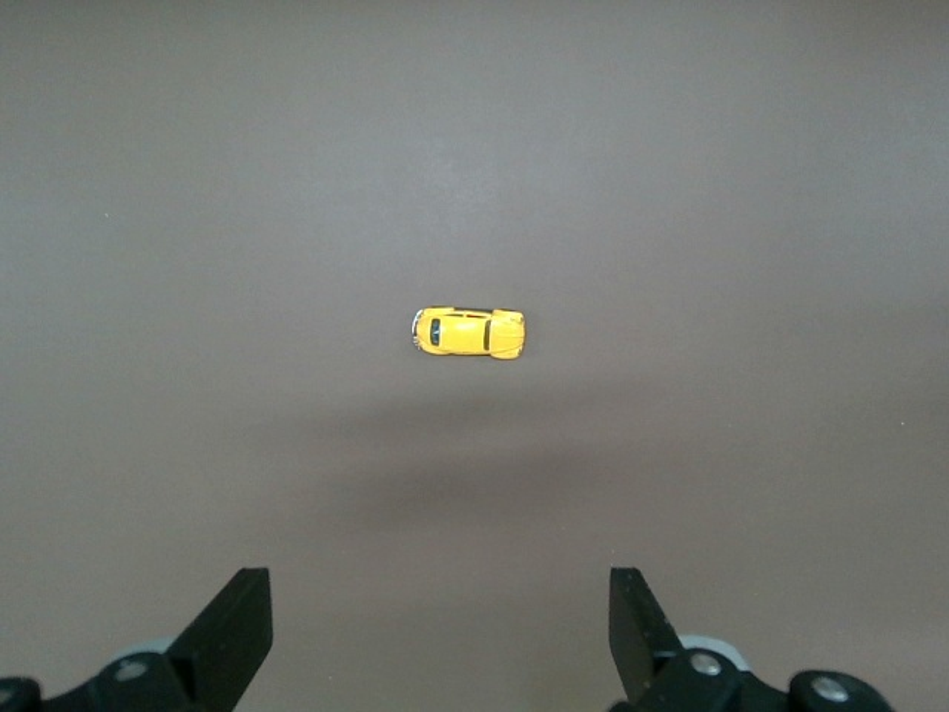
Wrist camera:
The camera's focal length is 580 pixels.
Question: 0.03 m wide hole, the car pass or not
Write 1 for yes and 0 for no.
Answer: 0

Question: Please, the length of the car?
Answer: 0.110 m

